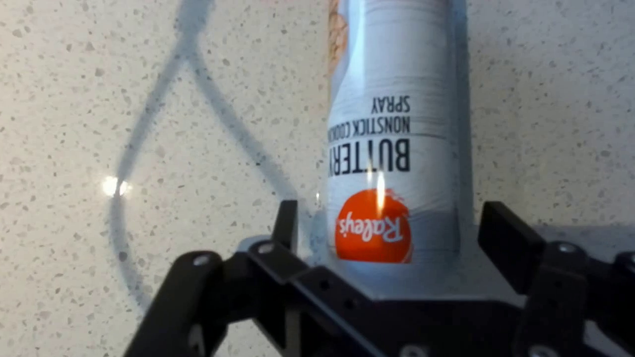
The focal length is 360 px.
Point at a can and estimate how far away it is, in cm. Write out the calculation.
Pixel: (391, 200)
Opposite edges: (328, 150), (450, 144)
Size in the image = sqrt((450 - 328)^2 + (150 - 144)^2) = 122 px
Real size: about 5.0 cm
Distance from the camera = focal length * real size / size in the image = 360 * 5.0 / 122 = 14.8 cm
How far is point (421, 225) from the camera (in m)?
0.142
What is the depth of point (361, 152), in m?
0.147
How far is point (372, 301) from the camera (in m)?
0.087
